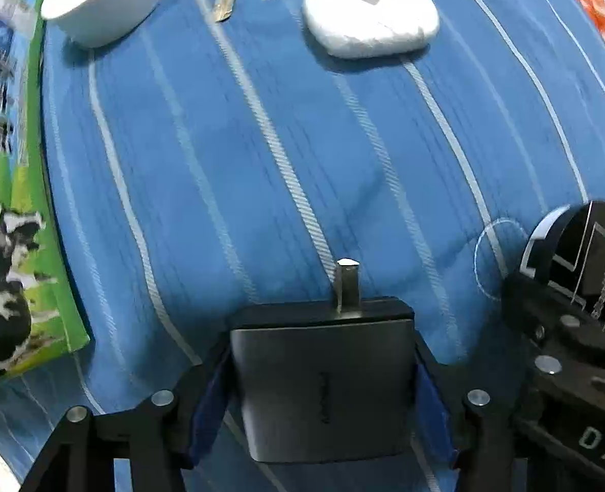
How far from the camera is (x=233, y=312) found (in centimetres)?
12.0

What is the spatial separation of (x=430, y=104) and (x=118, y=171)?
0.139 m

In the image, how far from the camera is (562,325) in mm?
65

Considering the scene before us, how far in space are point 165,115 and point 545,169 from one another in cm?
17.6

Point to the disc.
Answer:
(587, 263)

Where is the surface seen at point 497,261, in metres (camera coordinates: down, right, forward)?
(0.006, 0.082, 0.114)

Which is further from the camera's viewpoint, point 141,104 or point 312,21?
point 141,104

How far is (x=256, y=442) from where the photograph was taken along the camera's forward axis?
8.8cm

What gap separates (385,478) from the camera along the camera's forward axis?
0.118 meters

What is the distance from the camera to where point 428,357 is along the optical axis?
0.083 m

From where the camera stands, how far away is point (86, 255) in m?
0.123

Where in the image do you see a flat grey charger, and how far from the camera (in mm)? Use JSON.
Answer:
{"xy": [317, 340], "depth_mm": 86}

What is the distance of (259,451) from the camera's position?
0.288 ft

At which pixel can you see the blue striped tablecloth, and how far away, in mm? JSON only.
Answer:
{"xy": [265, 135], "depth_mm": 118}

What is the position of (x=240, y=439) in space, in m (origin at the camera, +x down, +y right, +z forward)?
(0.088, -0.030, 0.121)

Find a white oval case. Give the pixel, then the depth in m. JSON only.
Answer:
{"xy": [370, 15], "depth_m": 0.097}

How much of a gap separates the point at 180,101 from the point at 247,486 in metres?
0.185

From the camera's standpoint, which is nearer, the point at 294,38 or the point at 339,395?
the point at 339,395

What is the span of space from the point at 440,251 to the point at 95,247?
15.1cm

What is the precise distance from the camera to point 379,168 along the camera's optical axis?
11.6 centimetres
